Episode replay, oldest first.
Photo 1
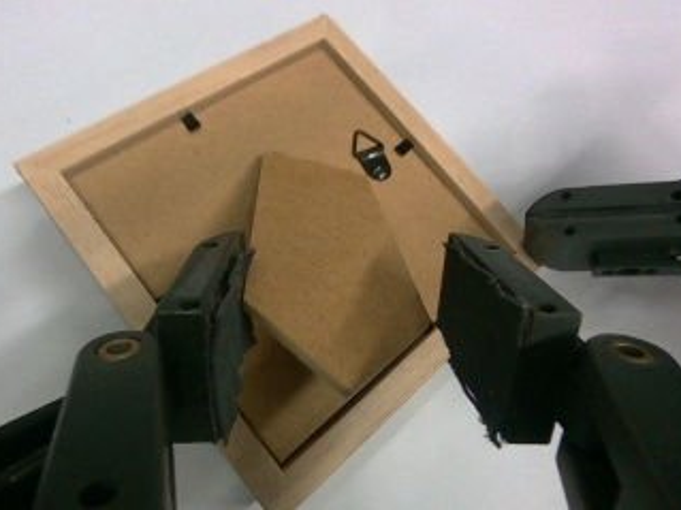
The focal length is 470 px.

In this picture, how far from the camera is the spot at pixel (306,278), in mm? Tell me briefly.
94 millimeters.
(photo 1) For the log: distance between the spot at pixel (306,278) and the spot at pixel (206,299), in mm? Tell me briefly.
It comes to 25 millimeters.
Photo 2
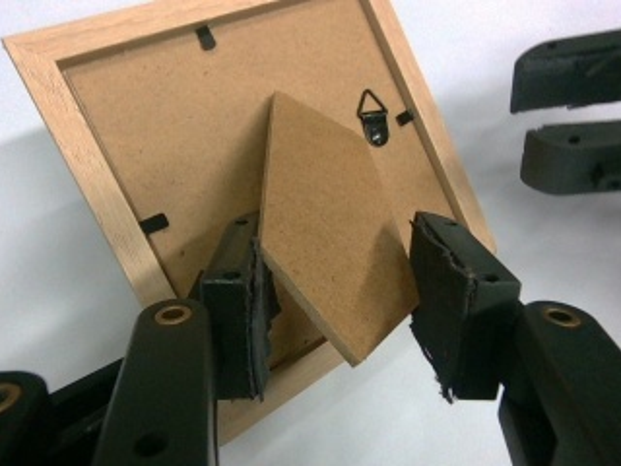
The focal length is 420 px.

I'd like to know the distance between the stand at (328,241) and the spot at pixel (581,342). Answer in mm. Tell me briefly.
That's roughly 44 millimeters.
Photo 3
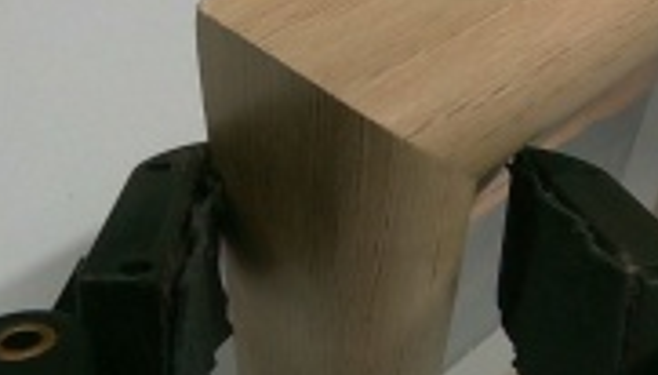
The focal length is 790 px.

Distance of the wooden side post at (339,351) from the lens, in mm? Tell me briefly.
Approximately 91 millimeters.
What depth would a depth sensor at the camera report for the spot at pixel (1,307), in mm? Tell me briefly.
The spot at pixel (1,307) sits about 182 millimeters away.
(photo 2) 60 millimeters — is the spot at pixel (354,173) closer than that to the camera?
no
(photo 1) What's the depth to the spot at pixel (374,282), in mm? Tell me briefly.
About 98 millimeters.
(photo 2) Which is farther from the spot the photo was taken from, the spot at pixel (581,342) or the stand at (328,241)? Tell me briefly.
I think the stand at (328,241).
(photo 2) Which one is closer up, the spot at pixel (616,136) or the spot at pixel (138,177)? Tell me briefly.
Should be the spot at pixel (138,177).
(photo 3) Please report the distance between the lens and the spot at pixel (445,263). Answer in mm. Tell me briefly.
85 millimeters.
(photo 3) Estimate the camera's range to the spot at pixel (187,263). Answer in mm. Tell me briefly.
80 millimeters from the camera.
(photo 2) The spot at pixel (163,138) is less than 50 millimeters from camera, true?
no
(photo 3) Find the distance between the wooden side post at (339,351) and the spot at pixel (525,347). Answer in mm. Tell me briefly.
About 21 millimeters.
